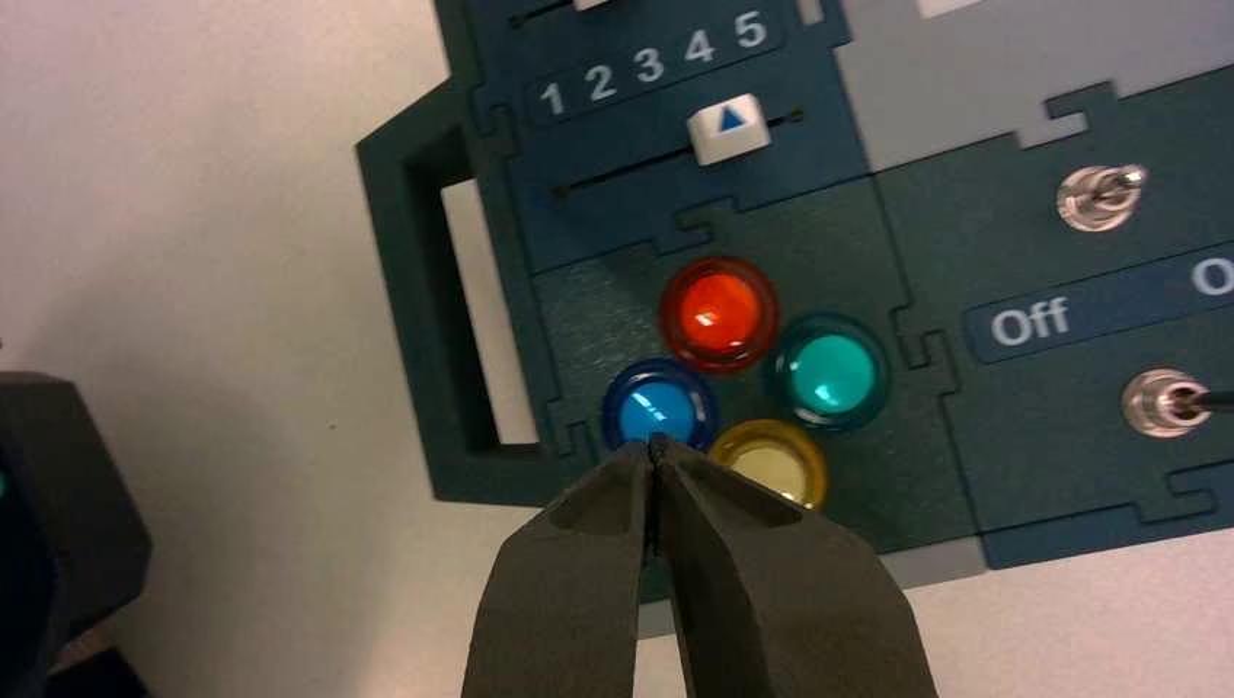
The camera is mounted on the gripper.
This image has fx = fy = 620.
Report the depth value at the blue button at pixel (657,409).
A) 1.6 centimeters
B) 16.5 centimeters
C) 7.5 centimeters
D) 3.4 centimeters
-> B) 16.5 centimeters
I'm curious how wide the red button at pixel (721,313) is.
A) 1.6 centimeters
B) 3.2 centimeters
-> B) 3.2 centimeters
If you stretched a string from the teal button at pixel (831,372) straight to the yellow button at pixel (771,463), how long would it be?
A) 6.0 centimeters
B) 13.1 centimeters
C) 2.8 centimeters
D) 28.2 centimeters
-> C) 2.8 centimeters
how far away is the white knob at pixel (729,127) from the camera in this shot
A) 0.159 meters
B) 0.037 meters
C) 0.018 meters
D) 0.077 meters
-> A) 0.159 meters
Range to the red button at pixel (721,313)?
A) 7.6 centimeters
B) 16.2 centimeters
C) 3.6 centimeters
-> B) 16.2 centimeters
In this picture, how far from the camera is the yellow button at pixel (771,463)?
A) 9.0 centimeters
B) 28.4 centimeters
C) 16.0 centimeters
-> C) 16.0 centimeters
